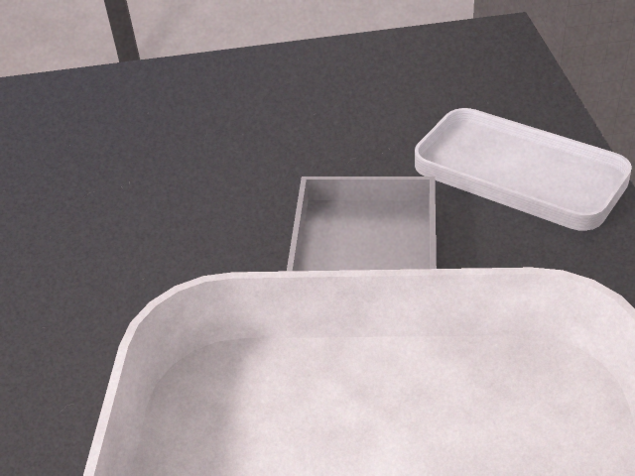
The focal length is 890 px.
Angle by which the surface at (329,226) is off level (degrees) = 0
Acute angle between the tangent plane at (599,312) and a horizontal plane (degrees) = 90
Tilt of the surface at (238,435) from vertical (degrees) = 90
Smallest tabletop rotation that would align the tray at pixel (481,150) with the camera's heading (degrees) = 51
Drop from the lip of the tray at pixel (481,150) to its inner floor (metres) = 0.011
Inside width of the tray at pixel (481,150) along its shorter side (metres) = 0.070
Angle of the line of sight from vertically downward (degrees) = 48
